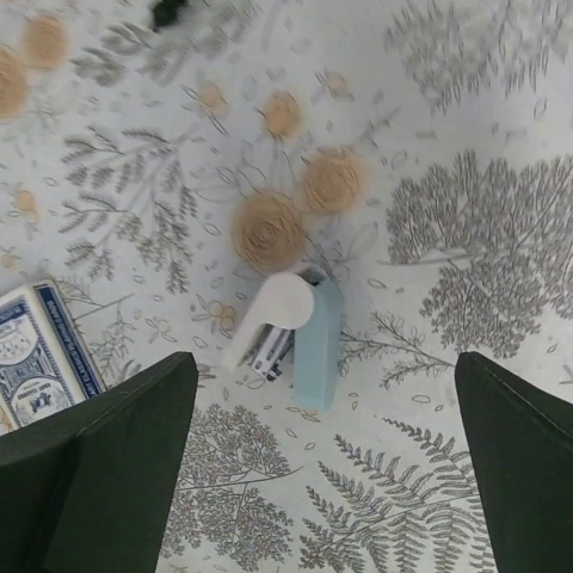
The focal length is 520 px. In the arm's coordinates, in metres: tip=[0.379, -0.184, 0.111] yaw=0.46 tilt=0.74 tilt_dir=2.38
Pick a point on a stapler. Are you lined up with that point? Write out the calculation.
Stapler: at (318, 346)
Where the gripper would land if lowered straight down: (393, 294)
Gap right in the image ≈ -0.030 m
Gap up in the image ≈ -0.022 m
Image right, in the arm's axes = (cos(yaw), sin(yaw)) = (cos(0.46), sin(0.46)) = (0.896, 0.444)
Image up, in the arm's axes = (-sin(yaw), cos(yaw)) = (-0.444, 0.896)
Move = gap right * image right + gap up * image up = -0.030 * (0.896, 0.444) + (-0.022) * (-0.444, 0.896) = (-0.017, -0.033) m
Goal = tip + move = (0.379, -0.184) + (-0.017, -0.033) = (0.362, -0.217) m
Length of the move = sqrt((-0.017)^2 + (-0.033)^2) = 0.037 m
Lined up (within 0.02 m)? 0.037 >= 0.02, so no
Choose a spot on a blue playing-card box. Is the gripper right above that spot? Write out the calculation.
Blue playing-card box: at (29, 358)
Where the gripper would land if lowered straight down: (393, 294)
Gap right in the image ≈ -0.212 m
Gap up in the image ≈ -0.049 m
Image right, in the arm's axes = (cos(yaw), sin(yaw)) = (cos(0.46), sin(0.46)) = (0.896, 0.444)
Image up, in the arm's axes = (-sin(yaw), cos(yaw)) = (-0.444, 0.896)
Move = gap right * image right + gap up * image up = -0.212 * (0.896, 0.444) + (-0.049) * (-0.444, 0.896) = (-0.168, -0.138) m
Goal = tip + move = (0.379, -0.184) + (-0.168, -0.138) = (0.211, -0.322) m
Length of the move = sqrt((-0.168)^2 + (-0.138)^2) = 0.217 m
Lined up (within 0.02 m)? 0.217 >= 0.02, so no
